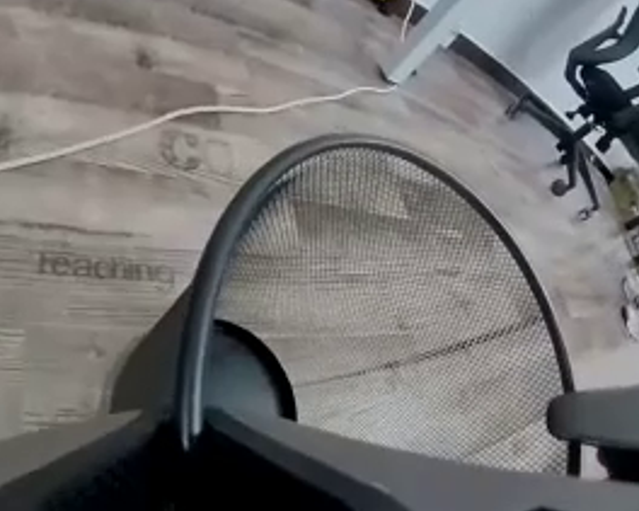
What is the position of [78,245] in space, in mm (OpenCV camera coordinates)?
(-235, -8, 307)

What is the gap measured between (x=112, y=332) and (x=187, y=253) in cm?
12.6

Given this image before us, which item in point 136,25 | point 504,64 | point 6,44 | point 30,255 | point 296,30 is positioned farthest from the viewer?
point 504,64

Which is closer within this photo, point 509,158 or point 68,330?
point 68,330

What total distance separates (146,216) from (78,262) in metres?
0.10

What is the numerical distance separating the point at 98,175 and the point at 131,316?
0.556ft

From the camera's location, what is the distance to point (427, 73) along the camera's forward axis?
119.3 cm

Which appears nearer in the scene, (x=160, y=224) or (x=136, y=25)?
(x=160, y=224)

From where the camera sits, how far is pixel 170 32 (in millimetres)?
530

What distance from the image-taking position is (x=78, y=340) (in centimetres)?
27.7

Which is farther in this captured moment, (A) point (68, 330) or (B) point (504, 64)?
(B) point (504, 64)

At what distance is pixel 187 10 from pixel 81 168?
458 millimetres

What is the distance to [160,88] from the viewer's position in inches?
18.14

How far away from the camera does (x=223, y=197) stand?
0.45m

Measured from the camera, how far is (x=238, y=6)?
2.307ft

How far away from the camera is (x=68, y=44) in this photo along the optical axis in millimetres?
389

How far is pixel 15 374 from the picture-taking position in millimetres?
229

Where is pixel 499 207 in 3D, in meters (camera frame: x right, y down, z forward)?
(0.504, -0.126, 1.042)

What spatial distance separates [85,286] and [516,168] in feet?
4.70

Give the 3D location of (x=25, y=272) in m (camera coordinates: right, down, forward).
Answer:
(-0.266, 0.020, 0.262)

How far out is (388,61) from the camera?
0.93 meters

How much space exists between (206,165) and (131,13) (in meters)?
0.35

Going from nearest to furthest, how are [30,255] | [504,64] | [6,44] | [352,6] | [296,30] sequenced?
[30,255]
[6,44]
[296,30]
[352,6]
[504,64]
